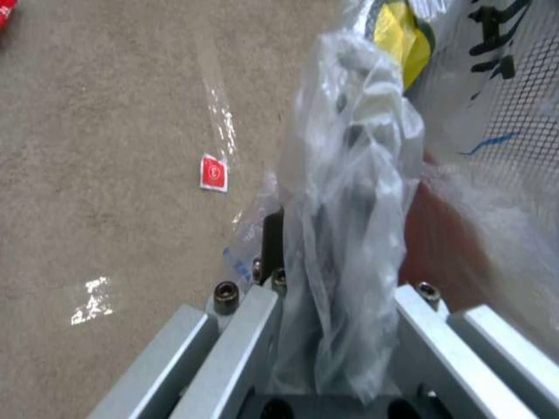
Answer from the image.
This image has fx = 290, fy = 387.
I'm about to grab the red square wrapper at 212,167. How wide is it?
1.8 in
Along the viewing direction, how far away is the red square wrapper at 212,167?
19.9 in
